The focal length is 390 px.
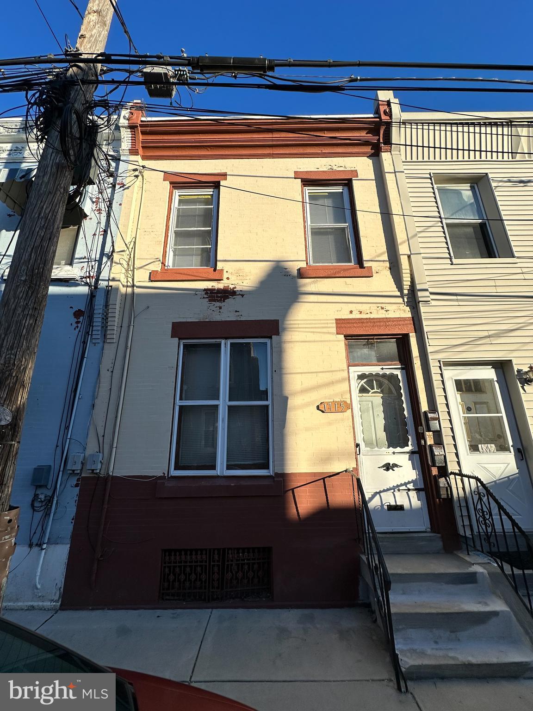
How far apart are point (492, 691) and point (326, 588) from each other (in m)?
2.07

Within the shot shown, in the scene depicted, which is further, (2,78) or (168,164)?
(168,164)

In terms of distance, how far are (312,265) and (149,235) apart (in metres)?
3.05

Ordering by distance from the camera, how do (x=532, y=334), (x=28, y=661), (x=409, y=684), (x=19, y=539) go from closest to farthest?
(x=28, y=661), (x=409, y=684), (x=19, y=539), (x=532, y=334)

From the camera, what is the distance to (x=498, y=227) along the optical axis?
24.4 ft

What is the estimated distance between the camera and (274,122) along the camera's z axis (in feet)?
25.5

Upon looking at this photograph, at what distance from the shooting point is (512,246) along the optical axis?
7176 mm

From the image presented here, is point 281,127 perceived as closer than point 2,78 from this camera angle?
No

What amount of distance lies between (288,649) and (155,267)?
5.89 m

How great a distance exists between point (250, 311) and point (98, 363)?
2.58 metres

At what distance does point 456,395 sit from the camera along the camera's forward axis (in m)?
6.33

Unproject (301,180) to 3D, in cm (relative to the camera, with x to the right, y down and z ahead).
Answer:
(68, -342, 767)

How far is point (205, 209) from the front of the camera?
7746 mm

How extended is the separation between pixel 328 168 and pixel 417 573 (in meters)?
7.00

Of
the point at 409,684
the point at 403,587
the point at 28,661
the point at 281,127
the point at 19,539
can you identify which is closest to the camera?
the point at 28,661

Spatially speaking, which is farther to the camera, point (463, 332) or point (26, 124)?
point (463, 332)

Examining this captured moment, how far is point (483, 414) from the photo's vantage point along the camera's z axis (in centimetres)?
623

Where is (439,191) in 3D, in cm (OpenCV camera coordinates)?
(350, -331, 792)

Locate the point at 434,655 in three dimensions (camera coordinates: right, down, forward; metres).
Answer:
(1.57, 2.81, 3.68)

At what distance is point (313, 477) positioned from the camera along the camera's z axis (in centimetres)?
561

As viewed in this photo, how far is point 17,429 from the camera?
9.93 ft

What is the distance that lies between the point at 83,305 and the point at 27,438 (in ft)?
7.43

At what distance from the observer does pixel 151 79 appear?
226 inches
